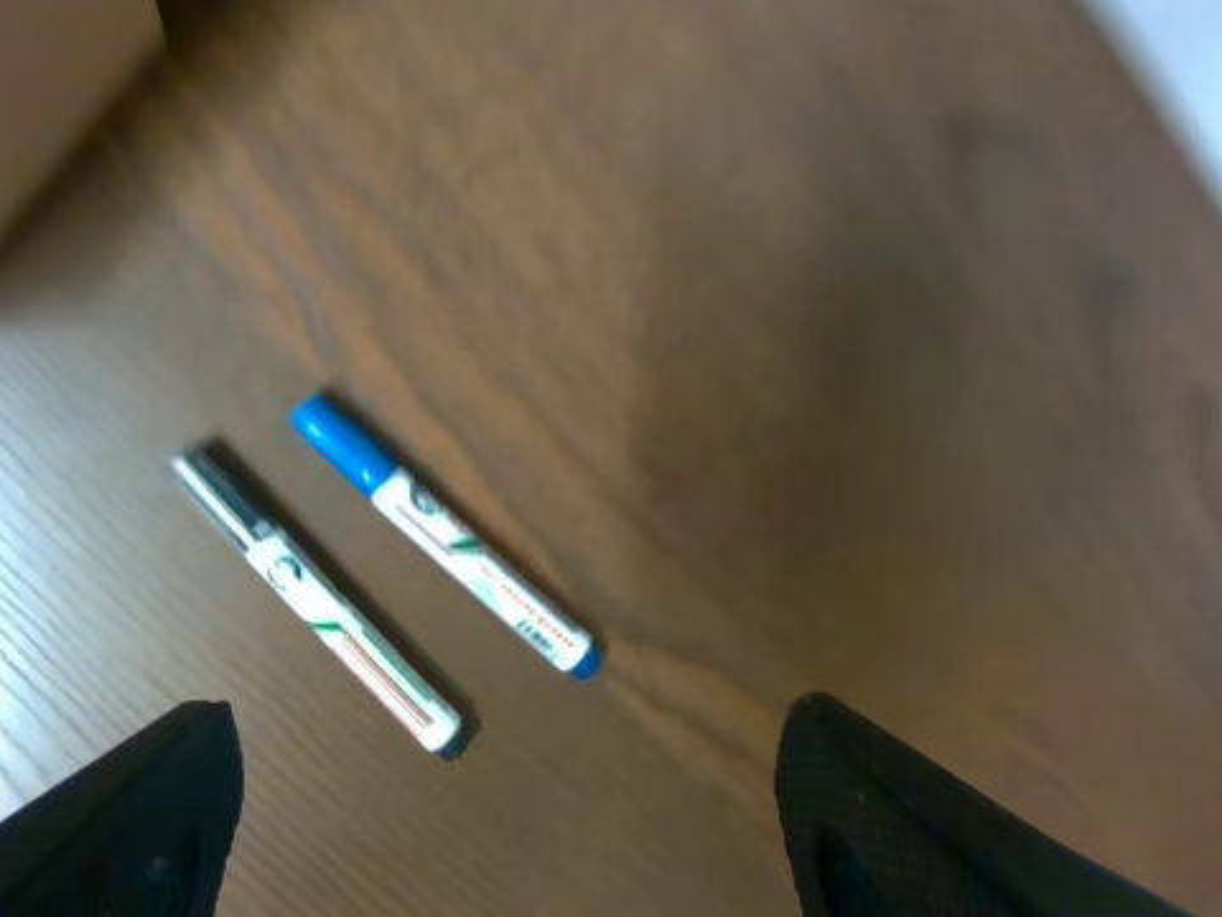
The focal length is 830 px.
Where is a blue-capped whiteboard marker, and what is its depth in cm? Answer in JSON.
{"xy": [324, 424], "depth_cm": 27.3}
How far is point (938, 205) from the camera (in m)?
0.33
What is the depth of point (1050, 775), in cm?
35.8
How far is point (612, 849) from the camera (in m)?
0.32
